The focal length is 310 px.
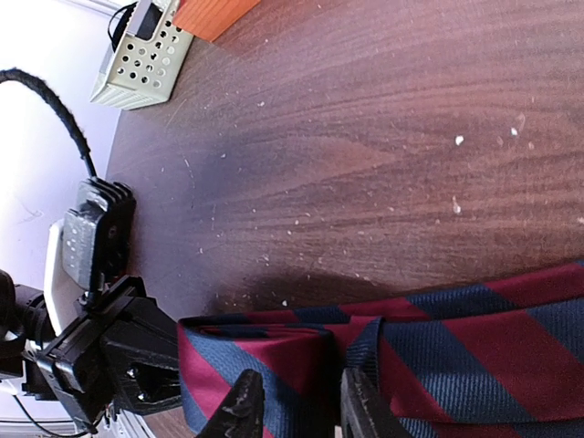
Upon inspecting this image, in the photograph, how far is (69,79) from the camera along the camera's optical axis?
1.724 feet

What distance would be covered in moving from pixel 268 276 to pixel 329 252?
0.042m

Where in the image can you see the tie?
(429,347)

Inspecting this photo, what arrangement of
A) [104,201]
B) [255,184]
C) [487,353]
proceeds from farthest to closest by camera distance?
[255,184] → [104,201] → [487,353]

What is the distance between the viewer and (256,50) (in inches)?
8.31

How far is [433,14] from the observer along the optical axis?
0.369 ft

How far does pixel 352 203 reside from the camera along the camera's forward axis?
5.21 inches

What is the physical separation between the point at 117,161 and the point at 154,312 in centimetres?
43.1

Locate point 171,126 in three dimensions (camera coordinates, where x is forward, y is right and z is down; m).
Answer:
(0.308, -0.136, -0.099)

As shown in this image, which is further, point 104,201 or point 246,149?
point 246,149

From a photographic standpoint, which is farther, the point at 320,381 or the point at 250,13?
the point at 250,13

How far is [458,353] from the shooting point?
0.265ft

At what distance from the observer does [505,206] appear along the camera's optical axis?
0.088 meters

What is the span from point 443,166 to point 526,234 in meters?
0.040

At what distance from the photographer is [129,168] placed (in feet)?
1.352

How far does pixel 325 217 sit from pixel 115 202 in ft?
0.323

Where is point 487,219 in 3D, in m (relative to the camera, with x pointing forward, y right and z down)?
(0.091, 0.065, 0.001)

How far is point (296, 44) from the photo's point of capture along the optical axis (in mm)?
178
